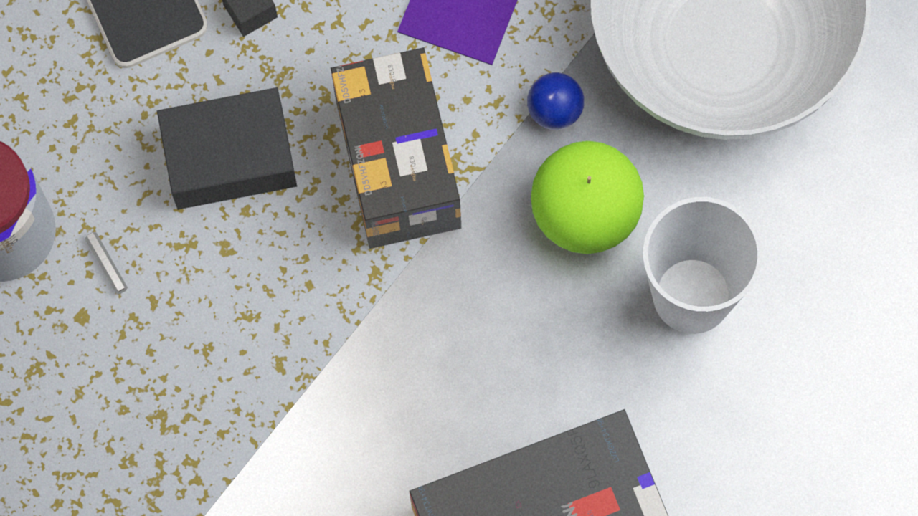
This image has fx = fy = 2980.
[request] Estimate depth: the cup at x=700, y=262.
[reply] about 6.8ft
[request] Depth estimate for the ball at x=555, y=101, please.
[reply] about 6.8ft
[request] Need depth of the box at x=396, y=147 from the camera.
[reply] about 6.7ft
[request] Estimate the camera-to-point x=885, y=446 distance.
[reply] about 6.7ft
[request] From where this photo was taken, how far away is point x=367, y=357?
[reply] about 6.8ft
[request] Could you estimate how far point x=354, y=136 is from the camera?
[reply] about 6.7ft
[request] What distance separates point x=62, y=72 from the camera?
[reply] about 7.0ft
